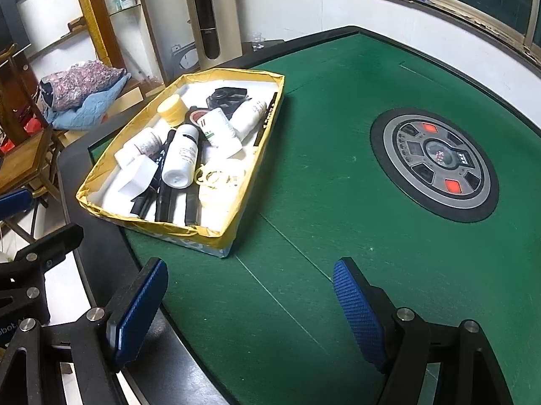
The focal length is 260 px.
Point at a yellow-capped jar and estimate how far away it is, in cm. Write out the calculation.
Pixel: (171, 108)
Edges: (163, 119), (184, 102)
Size in the image = √((184 - 163)² + (119 - 102)²) = 27 px
Real size ≈ 3.6 cm
Distance from the camera = focal length · real size / size in the image = 260 · 3.6 / 27 = 34.7 cm
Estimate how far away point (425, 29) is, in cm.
84.4
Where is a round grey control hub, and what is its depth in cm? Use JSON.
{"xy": [435, 166], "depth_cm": 27.5}
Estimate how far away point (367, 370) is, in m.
0.155
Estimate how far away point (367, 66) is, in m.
0.460
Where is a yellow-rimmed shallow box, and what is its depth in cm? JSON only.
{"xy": [111, 179], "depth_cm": 29.2}
